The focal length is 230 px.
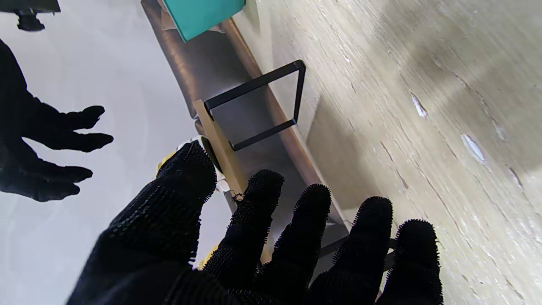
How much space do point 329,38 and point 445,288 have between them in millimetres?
271

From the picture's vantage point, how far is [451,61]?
12.4 cm

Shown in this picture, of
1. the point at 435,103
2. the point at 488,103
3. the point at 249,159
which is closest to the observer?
the point at 488,103

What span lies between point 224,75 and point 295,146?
28.0 cm

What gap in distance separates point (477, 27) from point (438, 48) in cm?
2.3

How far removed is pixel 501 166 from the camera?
0.403 ft

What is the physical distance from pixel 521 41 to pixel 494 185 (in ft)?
0.26

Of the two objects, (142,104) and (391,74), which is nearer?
(391,74)

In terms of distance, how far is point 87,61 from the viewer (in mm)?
618

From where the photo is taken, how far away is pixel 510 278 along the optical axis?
0.15m

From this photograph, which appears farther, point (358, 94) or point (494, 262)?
point (358, 94)

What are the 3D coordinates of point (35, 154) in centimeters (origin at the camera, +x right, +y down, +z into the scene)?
(-22.8, -0.8, 22.6)

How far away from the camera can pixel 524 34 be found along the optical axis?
3.57 inches

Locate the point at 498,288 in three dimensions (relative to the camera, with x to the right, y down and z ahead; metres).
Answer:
(0.163, 0.088, 0.158)

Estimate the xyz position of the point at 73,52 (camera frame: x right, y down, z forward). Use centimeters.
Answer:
(-51.8, -29.7, 61.8)

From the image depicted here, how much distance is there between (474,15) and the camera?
10.4cm

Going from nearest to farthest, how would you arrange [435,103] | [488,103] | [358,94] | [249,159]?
1. [488,103]
2. [435,103]
3. [358,94]
4. [249,159]

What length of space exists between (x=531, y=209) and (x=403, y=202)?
0.12 metres

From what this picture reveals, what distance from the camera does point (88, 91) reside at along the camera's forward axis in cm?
60.3

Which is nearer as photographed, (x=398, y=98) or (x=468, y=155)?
(x=468, y=155)

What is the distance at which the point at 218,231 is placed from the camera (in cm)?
53.7

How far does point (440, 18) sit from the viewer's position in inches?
4.71

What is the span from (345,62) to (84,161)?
630 mm
